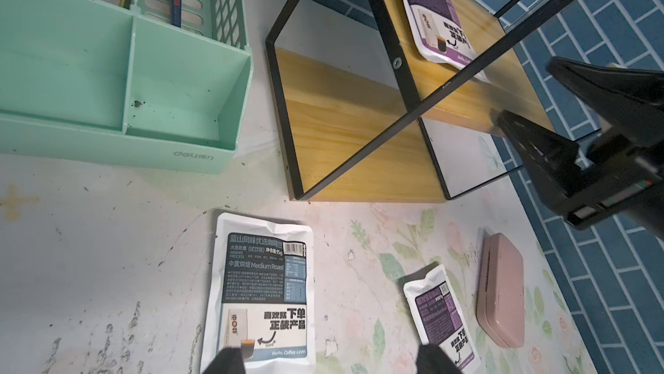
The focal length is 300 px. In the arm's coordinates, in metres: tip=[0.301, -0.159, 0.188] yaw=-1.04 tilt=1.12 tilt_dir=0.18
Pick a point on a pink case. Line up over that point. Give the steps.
Pink case: pixel (499, 311)
Going straight down, the gripper lands at: (188, 364)
Offset right in the picture ~ 0.387 m
Offset up in the picture ~ 0.061 m
Picture right, in the arm's axes = (cos(yaw), sin(yaw)) = (cos(-1.04), sin(-1.04)) = (0.506, -0.862)
Picture up, in the arm's axes = (-sin(yaw), cos(yaw)) = (0.862, 0.506)
Move = offset right * picture right + offset up * picture up = 0.387 * (0.506, -0.862) + 0.061 * (0.862, 0.506) = (0.248, -0.303) m
Goal = tip + move = (0.301, -0.159) + (0.248, -0.303) = (0.549, -0.462) m
Length of the move = sqrt(0.248**2 + (-0.303)**2) = 0.392 m
Already lined up (within 0.02 m)? 0.392 >= 0.02, so no
